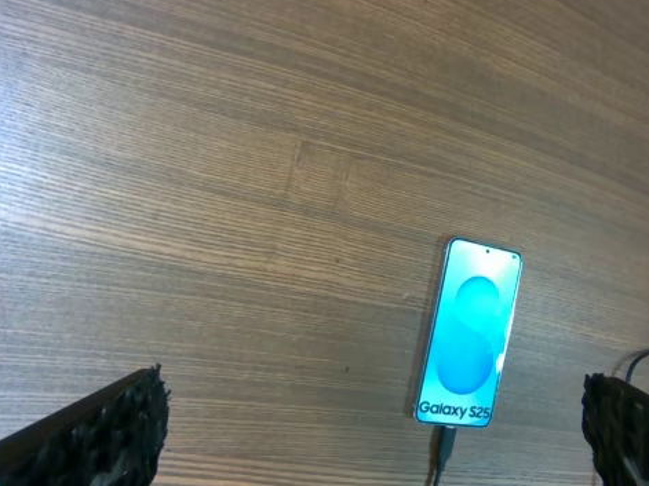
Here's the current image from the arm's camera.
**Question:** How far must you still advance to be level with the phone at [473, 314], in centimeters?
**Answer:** 22.3 centimeters from the fingertips.

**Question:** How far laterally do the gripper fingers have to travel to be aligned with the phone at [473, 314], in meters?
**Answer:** Approximately 0.071 meters to the right.

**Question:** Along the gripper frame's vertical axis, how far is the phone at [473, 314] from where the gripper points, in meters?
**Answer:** Move the gripper 0.138 meters down.

